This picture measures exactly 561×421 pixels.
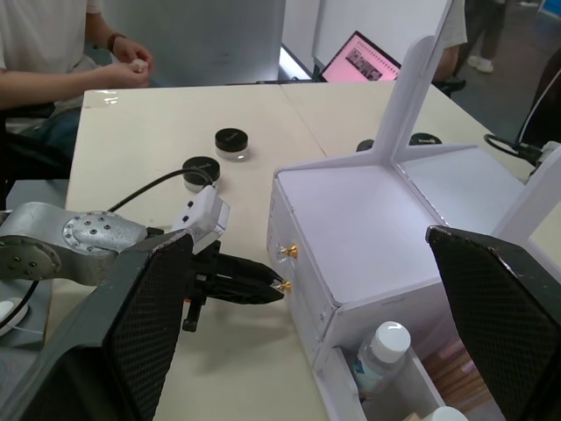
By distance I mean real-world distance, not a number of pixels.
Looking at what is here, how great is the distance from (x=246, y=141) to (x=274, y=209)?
229mm

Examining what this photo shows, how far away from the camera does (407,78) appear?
1.003 feet

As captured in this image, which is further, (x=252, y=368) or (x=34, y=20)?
(x=34, y=20)

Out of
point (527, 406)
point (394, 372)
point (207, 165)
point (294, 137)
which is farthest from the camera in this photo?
point (294, 137)

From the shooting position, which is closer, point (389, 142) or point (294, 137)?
point (389, 142)

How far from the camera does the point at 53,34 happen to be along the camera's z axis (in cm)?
86.1

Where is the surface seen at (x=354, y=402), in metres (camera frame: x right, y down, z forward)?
(0.055, 0.144, 0.254)

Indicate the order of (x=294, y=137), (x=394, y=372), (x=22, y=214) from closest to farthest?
(x=394, y=372), (x=22, y=214), (x=294, y=137)

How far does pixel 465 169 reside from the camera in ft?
1.209

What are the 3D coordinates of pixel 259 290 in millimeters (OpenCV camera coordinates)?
(-20, 78, 325)

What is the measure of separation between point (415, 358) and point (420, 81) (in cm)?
23.4

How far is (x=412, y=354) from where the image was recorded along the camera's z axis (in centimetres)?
26.7

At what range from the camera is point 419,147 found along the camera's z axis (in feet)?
1.252

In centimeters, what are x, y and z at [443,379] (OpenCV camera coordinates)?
(13.8, 14.5, 28.8)

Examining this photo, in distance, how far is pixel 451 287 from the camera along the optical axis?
9.2 cm

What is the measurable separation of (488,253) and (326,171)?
282 mm

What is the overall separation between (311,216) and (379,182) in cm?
9.1

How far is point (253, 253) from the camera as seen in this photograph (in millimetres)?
413

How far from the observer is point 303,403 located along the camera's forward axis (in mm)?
305

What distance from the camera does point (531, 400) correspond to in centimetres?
6.3

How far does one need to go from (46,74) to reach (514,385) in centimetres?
101.9

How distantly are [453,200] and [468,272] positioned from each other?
274mm

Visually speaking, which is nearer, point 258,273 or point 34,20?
point 258,273
